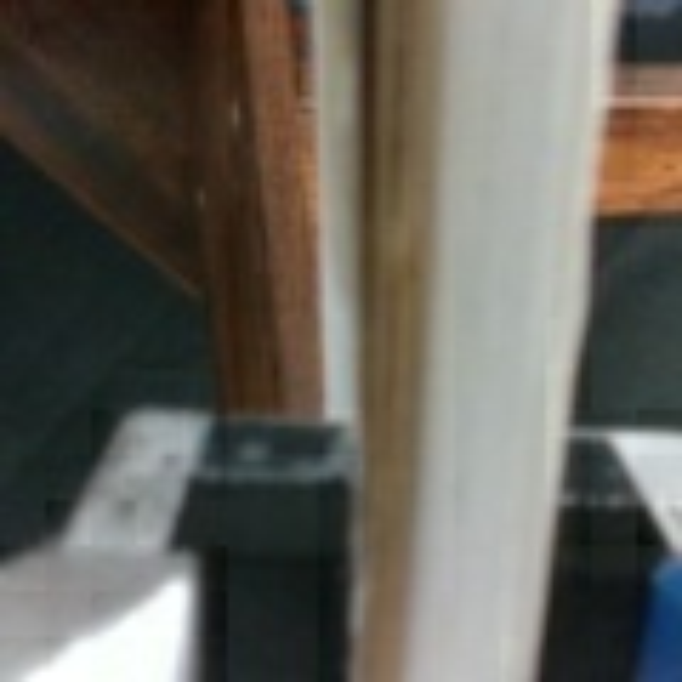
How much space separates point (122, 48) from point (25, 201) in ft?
0.89

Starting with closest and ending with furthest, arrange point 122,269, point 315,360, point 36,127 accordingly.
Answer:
point 315,360 → point 36,127 → point 122,269

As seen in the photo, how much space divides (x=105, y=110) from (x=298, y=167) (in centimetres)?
18.3

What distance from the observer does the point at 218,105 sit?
0.29 meters

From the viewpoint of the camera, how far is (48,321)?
631 millimetres

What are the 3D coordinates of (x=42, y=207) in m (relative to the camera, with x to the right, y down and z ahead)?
(-0.230, -0.114, 0.615)

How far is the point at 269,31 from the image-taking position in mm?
229

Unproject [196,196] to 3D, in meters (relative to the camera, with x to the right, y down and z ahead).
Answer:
(-0.075, -0.075, 0.375)

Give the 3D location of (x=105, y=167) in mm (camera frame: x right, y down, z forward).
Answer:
(-114, -87, 376)

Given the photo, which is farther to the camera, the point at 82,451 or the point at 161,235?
the point at 82,451

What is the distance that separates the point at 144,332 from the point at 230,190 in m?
0.38

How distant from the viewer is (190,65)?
0.36 metres

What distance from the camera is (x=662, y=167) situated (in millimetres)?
346

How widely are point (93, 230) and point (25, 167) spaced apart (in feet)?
0.20

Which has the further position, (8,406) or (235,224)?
(8,406)

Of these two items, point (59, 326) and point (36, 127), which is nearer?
point (36, 127)

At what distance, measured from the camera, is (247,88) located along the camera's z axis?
23.3 cm

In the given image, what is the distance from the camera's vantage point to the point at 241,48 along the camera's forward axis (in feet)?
0.77

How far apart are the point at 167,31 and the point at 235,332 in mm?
160

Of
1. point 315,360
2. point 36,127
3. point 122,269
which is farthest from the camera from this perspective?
point 122,269

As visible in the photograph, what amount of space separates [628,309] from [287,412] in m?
0.49

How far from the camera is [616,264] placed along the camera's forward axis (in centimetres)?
65.2

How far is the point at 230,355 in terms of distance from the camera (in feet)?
1.06
